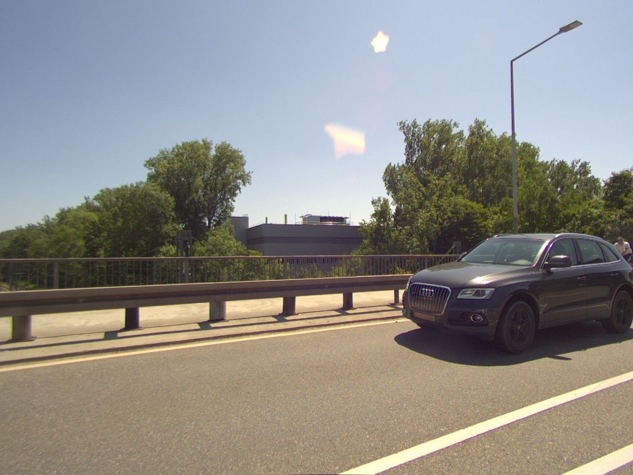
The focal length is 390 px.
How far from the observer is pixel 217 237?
57516mm

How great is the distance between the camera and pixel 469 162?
63.3m

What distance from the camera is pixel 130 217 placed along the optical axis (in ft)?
255

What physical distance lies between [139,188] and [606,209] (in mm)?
74490

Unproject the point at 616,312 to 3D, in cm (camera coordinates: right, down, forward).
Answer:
(527, 127, 662)

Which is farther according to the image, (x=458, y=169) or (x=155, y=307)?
(x=458, y=169)

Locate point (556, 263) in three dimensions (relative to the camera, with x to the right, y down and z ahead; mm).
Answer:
(3694, 382, 5839)

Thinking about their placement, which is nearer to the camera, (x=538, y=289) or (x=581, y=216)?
(x=538, y=289)

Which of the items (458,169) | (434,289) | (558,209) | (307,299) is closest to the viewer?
(434,289)

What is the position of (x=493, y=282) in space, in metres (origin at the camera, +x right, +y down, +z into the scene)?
(2.48, 0.61, 5.36)

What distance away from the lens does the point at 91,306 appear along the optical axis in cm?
564

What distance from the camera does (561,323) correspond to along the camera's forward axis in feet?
22.4

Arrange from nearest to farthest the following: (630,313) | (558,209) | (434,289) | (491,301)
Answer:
(491,301) < (434,289) < (630,313) < (558,209)

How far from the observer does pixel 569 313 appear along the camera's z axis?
5.90 m

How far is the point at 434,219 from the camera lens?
4831 cm

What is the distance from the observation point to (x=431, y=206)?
143 ft

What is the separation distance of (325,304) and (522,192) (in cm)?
4723

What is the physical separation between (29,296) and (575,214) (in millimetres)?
44894

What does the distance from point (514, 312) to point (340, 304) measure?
3542 mm

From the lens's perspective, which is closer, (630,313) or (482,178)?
(630,313)

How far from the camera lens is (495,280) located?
17.6 ft

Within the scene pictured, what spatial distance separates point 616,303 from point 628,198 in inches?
1204

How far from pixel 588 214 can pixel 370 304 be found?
1542 inches
